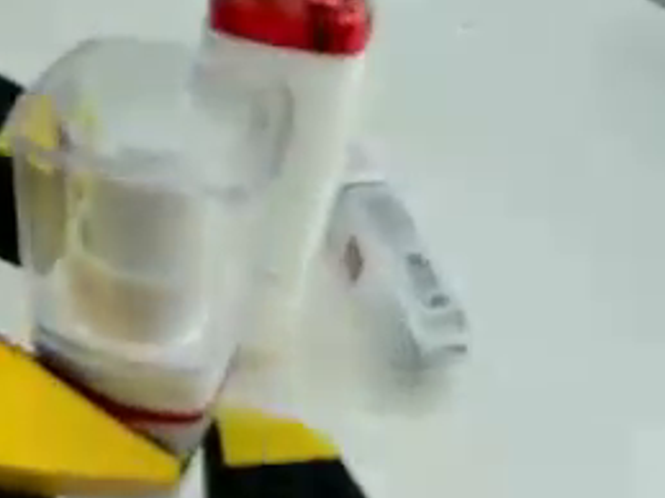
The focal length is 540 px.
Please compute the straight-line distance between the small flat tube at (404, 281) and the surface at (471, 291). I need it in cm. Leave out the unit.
5.9
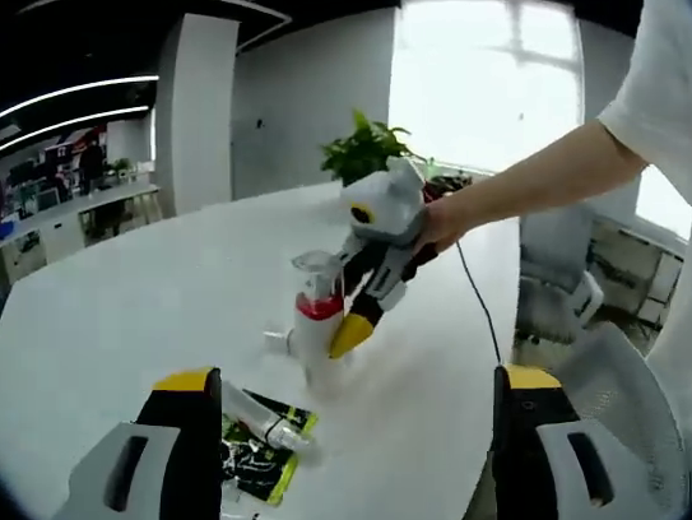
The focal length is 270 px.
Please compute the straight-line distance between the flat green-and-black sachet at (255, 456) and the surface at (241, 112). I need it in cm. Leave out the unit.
366.9
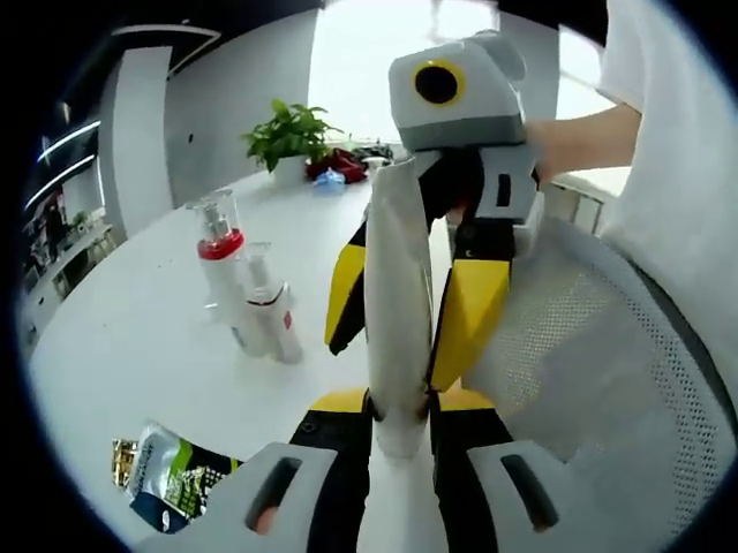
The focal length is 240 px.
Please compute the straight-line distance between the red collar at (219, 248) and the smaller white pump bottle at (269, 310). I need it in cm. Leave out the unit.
6.6
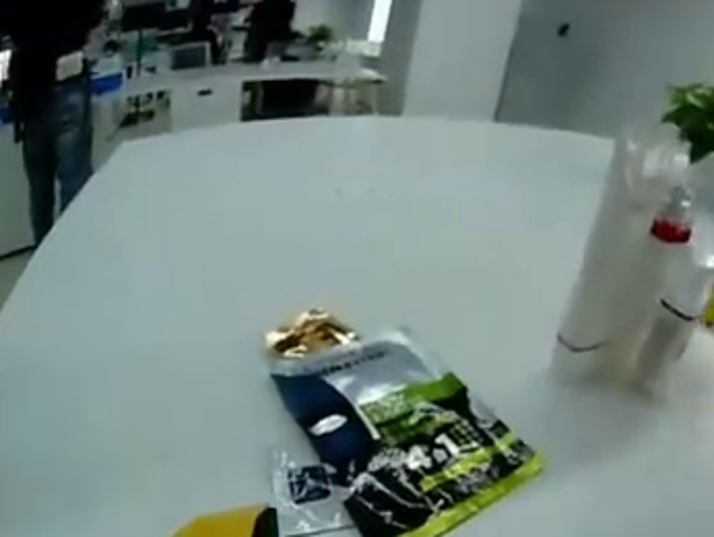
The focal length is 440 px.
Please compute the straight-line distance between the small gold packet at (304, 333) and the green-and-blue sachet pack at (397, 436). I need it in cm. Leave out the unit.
12.1
